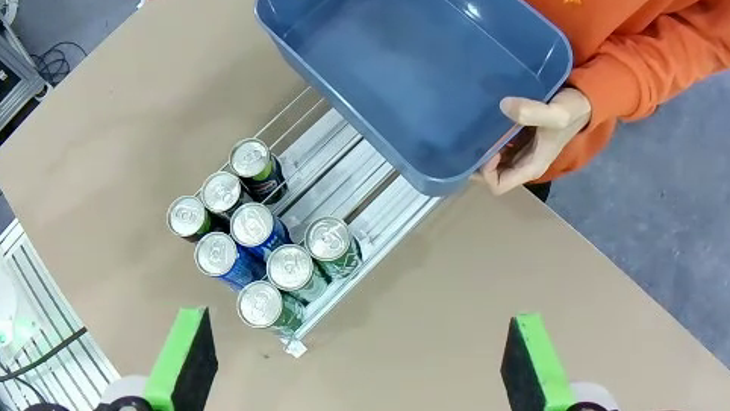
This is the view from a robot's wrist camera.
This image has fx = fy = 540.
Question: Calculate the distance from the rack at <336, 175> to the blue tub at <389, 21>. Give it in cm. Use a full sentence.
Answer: Between the rack at <336, 175> and the blue tub at <389, 21>, the distance is 24.9 centimeters.

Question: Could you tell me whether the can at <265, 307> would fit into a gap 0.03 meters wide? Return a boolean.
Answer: false

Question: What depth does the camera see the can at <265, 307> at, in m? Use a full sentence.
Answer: The camera sees the can at <265, 307> at a depth of 0.578 meters.

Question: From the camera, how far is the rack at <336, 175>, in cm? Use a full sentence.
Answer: The distance between the lens and the rack at <336, 175> is 76.7 centimeters.

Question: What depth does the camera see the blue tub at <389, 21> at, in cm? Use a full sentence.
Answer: The distance between the lens and the blue tub at <389, 21> is 60.1 centimeters.

